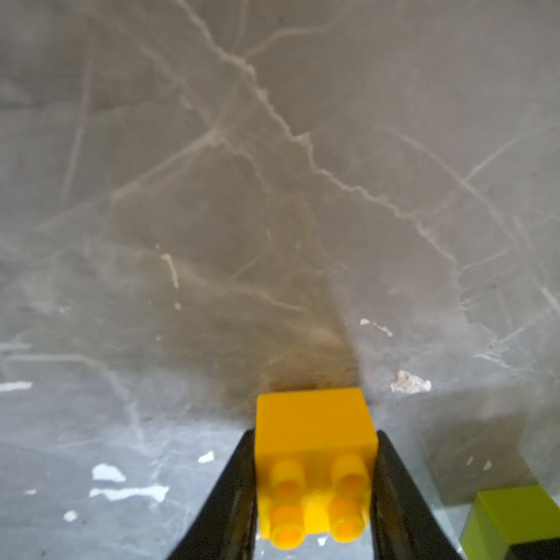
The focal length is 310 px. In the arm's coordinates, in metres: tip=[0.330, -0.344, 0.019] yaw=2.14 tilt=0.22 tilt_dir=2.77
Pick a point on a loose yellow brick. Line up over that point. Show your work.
Loose yellow brick: pixel (314, 416)
Spot straight below the gripper: (309, 450)
Offset right in the image ≈ 0.001 m
Offset up in the image ≈ 0.013 m
Image right, in the arm's axes = (cos(yaw), sin(yaw)) = (cos(2.14), sin(2.14)) = (-0.539, 0.842)
Image up, in the arm's axes = (-sin(yaw), cos(yaw)) = (-0.842, -0.539)
Move = offset right × image right + offset up × image up = 0.001 × (-0.539, 0.842) + 0.013 × (-0.842, -0.539) = (-0.011, -0.006) m
Goal = tip + move = (0.330, -0.344) + (-0.011, -0.006) = (0.319, -0.350) m
Distance to move = √((-0.011)² + (-0.006)²) = 0.013 m
Lined up to begin with (within 0.02 m)? 0.013 < 0.02, so yes
